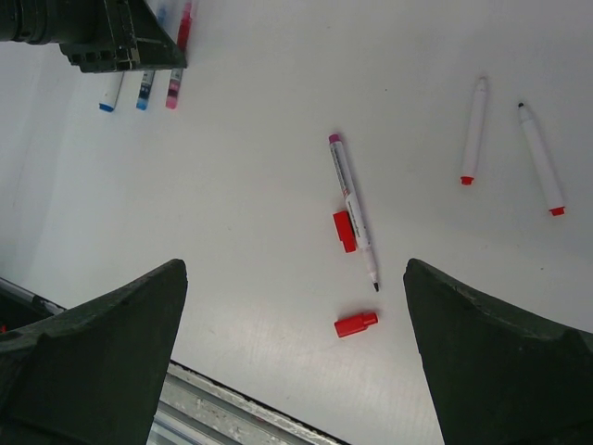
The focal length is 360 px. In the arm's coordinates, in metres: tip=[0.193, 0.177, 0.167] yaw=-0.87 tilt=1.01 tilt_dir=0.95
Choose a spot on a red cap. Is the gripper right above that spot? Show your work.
Red cap: at (340, 218)
Going straight down, the gripper lands at: (363, 255)
Offset right in the image ≈ -0.019 m
Offset up in the image ≈ 0.030 m
Image right, in the arm's axes = (cos(yaw), sin(yaw)) = (cos(-0.87), sin(-0.87)) = (0.645, -0.764)
Image up, in the arm's axes = (-sin(yaw), cos(yaw)) = (0.764, 0.645)
Move = offset right × image right + offset up × image up = -0.019 × (0.645, -0.764) + 0.030 × (0.764, 0.645) = (0.011, 0.034) m
Goal = tip + move = (0.193, 0.177) + (0.011, 0.034) = (0.204, 0.211) m
Length of the move = √(0.011² + 0.034²) = 0.036 m
Lined up (within 0.02 m)? 0.036 ≥ 0.02, so no
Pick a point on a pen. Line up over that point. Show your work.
Pen: at (345, 176)
Going straight down, the gripper lands at: (363, 255)
Offset right in the image ≈ -0.015 m
Offset up in the image ≈ 0.066 m
Image right, in the arm's axes = (cos(yaw), sin(yaw)) = (cos(-0.87), sin(-0.87)) = (0.645, -0.764)
Image up, in the arm's axes = (-sin(yaw), cos(yaw)) = (0.764, 0.645)
Move = offset right × image right + offset up × image up = -0.015 × (0.645, -0.764) + 0.066 × (0.764, 0.645) = (0.041, 0.054) m
Goal = tip + move = (0.193, 0.177) + (0.041, 0.054) = (0.234, 0.231) m
Length of the move = √(0.041² + 0.054²) = 0.068 m
Lined up before the move (within 0.02 m)? 0.068 ≥ 0.02, so no
